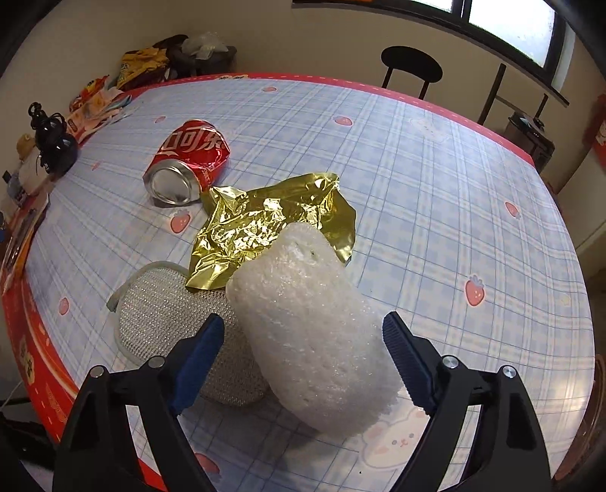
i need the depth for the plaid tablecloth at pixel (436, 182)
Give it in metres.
0.232
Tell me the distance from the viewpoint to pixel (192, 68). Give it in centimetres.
74.1
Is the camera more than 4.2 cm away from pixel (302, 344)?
yes
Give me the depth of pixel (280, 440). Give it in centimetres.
12.5
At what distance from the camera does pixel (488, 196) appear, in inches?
8.8
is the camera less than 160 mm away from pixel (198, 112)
no
